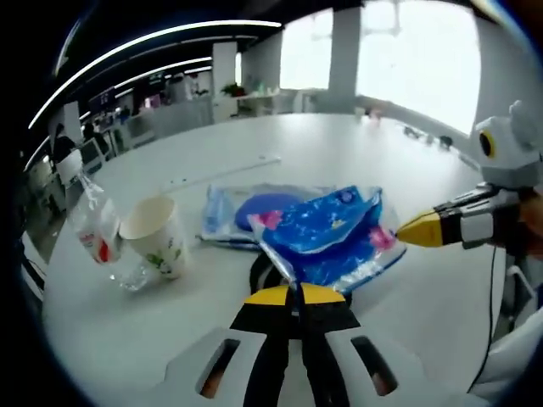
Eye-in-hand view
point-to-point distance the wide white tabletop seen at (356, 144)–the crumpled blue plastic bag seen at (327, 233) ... 53 cm.
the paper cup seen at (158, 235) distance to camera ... 13 cm.
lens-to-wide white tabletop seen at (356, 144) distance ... 57 cm.
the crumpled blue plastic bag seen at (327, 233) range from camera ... 14 cm.
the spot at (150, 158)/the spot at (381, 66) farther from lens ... The spot at (381, 66).
